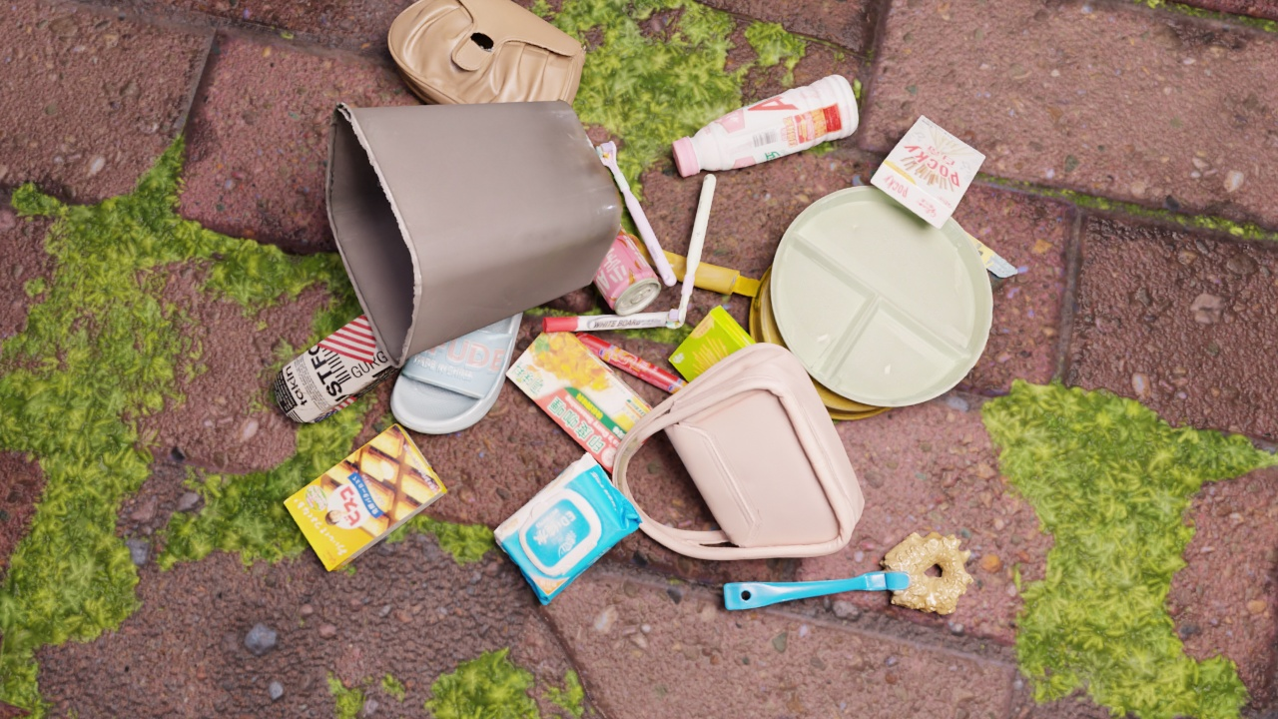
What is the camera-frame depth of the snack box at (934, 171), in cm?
95.6
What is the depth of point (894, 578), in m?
0.88
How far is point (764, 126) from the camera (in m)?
0.96
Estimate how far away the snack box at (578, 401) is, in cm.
95.1
